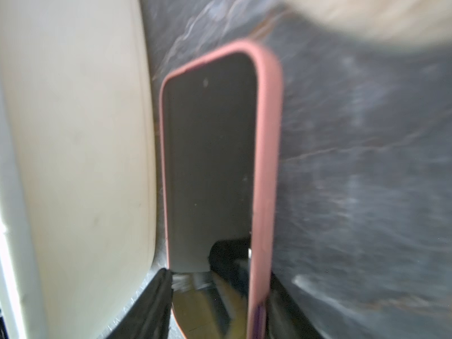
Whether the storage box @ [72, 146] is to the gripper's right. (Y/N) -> N.
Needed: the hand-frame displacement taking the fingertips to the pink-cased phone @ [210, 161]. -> Left by 0.003 m / up by 0.050 m / forward by 0.020 m.
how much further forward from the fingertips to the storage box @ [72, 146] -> 0.011 m.
